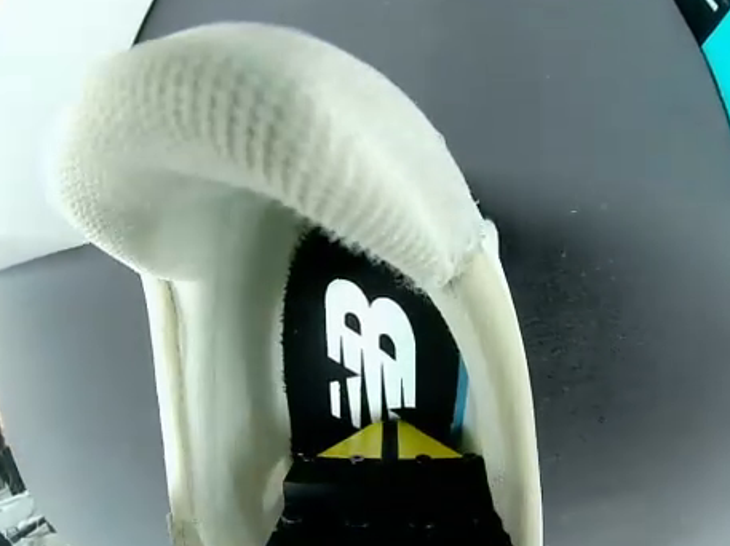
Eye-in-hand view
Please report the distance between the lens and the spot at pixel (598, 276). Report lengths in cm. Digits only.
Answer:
11.6
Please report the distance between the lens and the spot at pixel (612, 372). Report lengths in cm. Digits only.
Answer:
11.2
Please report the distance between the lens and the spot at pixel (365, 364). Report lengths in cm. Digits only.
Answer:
10.0
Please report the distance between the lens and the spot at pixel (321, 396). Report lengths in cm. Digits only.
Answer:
10.6
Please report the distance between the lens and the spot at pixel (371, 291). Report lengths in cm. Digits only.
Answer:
9.8
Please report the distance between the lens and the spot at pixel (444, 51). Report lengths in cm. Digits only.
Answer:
13.1
